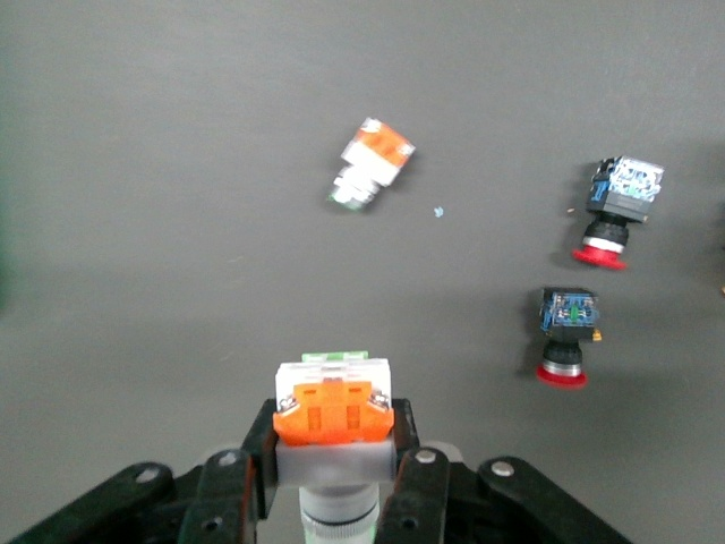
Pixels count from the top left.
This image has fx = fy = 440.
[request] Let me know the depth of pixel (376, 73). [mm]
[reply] 324 millimetres
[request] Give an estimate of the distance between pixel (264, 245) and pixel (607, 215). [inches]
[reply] 10.3 inches
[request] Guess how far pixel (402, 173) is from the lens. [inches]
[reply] 13.4 inches
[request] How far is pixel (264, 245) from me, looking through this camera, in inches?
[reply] 14.0 inches
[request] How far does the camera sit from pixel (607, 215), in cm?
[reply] 31.9 centimetres
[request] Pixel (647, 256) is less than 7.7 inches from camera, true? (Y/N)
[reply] N
